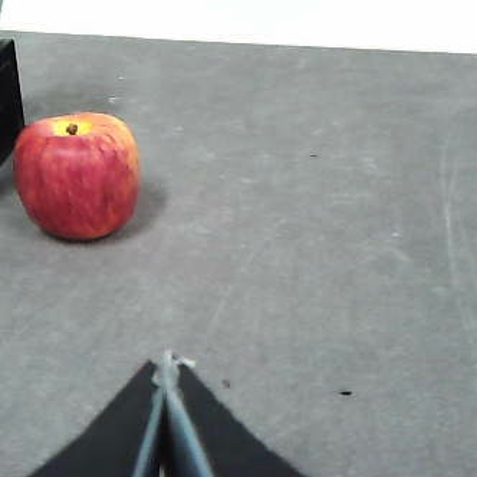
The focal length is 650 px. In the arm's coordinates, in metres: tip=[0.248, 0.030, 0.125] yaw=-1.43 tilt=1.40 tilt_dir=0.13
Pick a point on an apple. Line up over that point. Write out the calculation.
Apple: pixel (78, 174)
Going straight down, the gripper lands: below the picture
Gap right in the picture: about -0.048 m
Gap up in the picture: about 0.216 m
Picture right, in the arm's axes = (cos(yaw), sin(yaw)) = (cos(-1.43), sin(-1.43)) = (0.140, -0.990)
Picture up, in the arm's axes = (-sin(yaw), cos(yaw)) = (0.990, 0.140)
Move = gap right * picture right + gap up * picture up = -0.048 * (0.140, -0.990) + 0.216 * (0.990, 0.140) = (0.207, 0.078) m
Goal = tip + move = (0.248, 0.030) + (0.207, 0.078) = (0.455, 0.108) m
Distance to move = sqrt(0.207^2 + 0.078^2) = 0.221 m
Lined up to begin with (within 0.02 m)? 0.221 >= 0.02, so no
